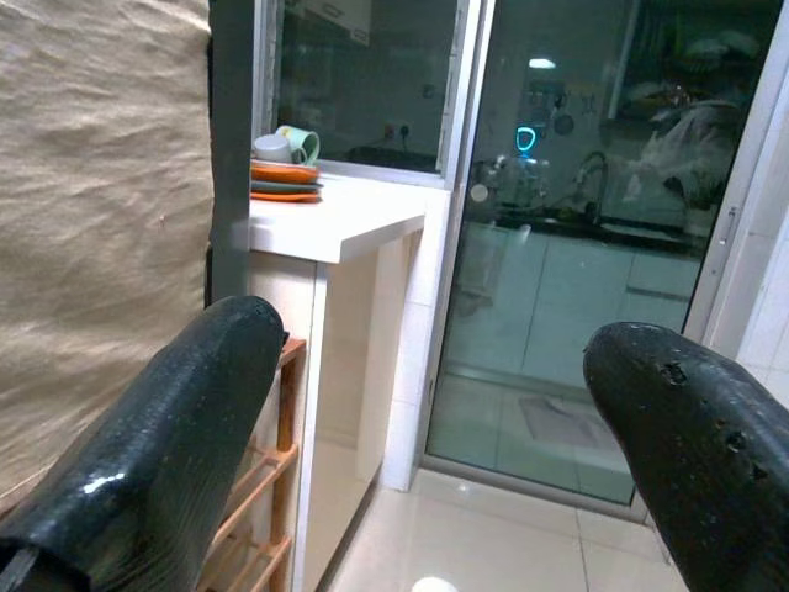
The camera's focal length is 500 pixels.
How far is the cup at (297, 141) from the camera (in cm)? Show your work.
True size: about 6.0 cm
Edge pixels: (294, 158), (300, 129)
Size in the image = sqrt((300 - 294)^2 + (158 - 129)^2) = 30 px
Depth = focal length * true size / size in the image = 500 * 6.0 / 30 = 100.0 cm
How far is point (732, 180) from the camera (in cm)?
102.6
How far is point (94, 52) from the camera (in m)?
0.332
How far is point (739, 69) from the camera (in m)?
1.005
